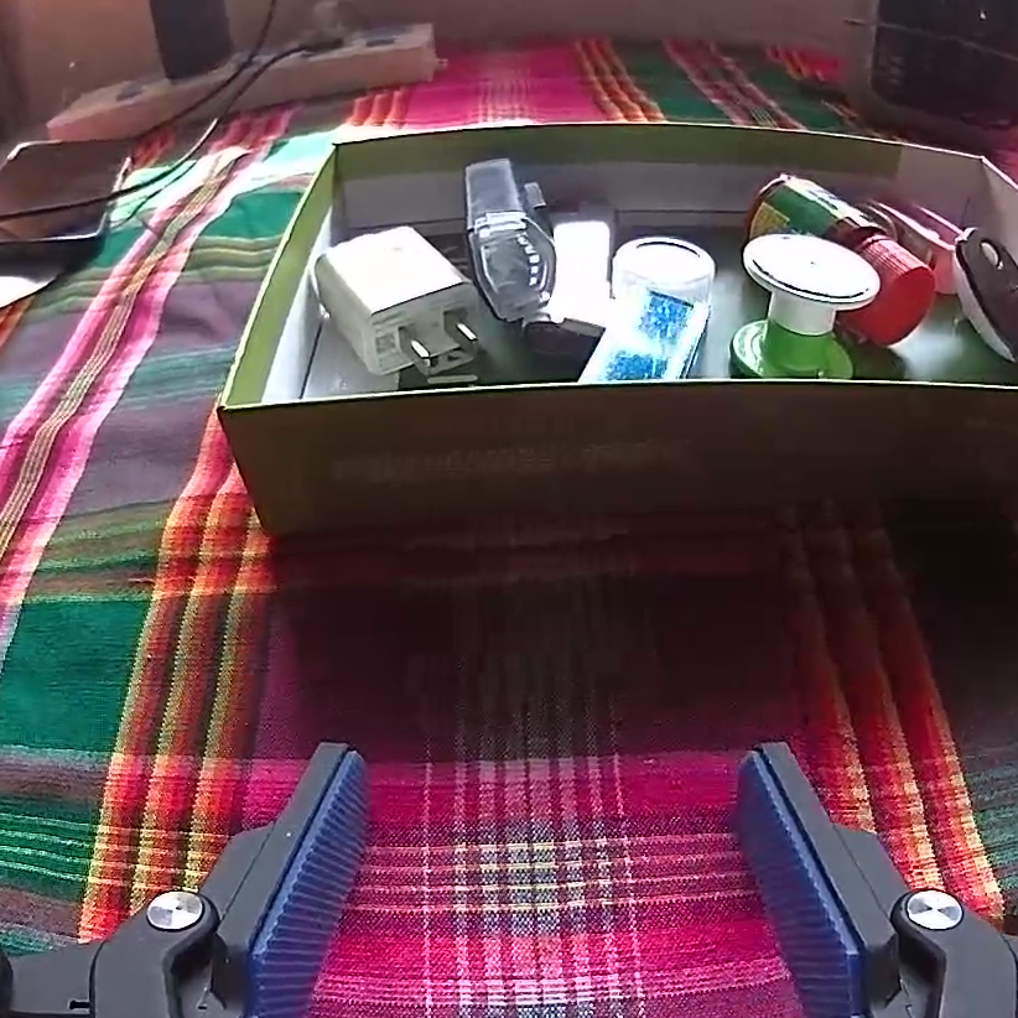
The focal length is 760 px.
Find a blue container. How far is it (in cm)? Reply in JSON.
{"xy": [647, 343], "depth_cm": 17.3}
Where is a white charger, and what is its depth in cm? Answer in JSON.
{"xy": [387, 300], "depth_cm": 17.8}
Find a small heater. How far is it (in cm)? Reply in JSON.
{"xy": [956, 34], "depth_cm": 29.2}
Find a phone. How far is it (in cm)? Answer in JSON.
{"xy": [34, 207], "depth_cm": 25.5}
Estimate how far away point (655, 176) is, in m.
0.237
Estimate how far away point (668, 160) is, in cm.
23.4
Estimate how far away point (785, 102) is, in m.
0.369
